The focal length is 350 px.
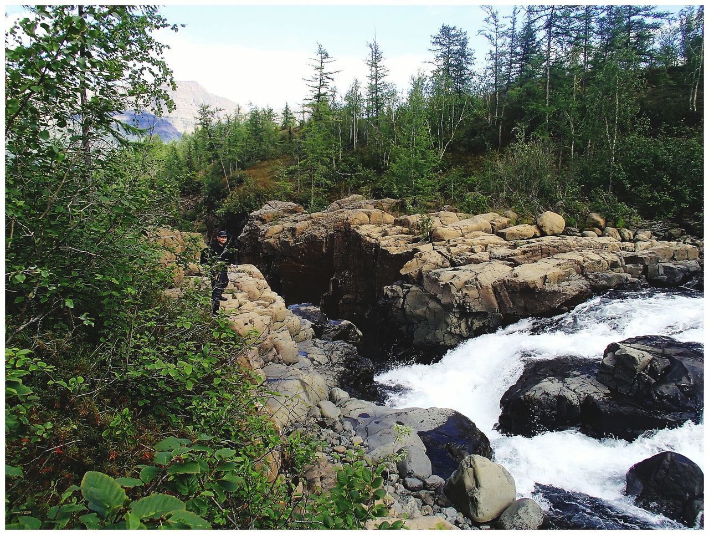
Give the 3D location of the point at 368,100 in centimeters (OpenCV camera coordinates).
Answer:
(159, -1955, 4075)

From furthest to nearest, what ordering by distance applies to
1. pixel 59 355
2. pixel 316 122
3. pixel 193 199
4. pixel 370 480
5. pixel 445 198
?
pixel 193 199, pixel 316 122, pixel 445 198, pixel 59 355, pixel 370 480

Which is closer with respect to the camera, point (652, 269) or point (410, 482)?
point (410, 482)

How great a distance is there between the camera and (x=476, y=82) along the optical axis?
40.3 metres

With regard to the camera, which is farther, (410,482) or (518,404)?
(518,404)

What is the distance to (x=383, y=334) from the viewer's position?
17.8 meters

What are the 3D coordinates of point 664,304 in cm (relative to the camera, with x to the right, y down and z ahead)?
(1040, 123, 1170)

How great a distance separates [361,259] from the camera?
66.3 feet

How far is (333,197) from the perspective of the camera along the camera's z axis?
34000 millimetres

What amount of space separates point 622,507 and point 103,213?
898 centimetres

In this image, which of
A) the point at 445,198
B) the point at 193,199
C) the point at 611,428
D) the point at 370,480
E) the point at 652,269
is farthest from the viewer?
the point at 193,199

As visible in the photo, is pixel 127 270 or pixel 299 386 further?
pixel 299 386

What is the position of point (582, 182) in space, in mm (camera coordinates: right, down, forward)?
(14501, -5378, 22125)

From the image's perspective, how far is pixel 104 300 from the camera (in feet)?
11.9

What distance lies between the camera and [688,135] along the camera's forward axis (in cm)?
2278

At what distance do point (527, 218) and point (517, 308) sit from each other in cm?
821

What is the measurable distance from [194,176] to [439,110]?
34805 millimetres

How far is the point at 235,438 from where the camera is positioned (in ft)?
12.4

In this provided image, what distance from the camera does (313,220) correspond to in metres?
23.2

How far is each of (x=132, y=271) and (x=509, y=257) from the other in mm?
14357

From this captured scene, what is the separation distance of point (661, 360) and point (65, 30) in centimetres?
1165

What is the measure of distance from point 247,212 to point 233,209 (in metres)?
1.52

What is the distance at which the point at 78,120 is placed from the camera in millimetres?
3428
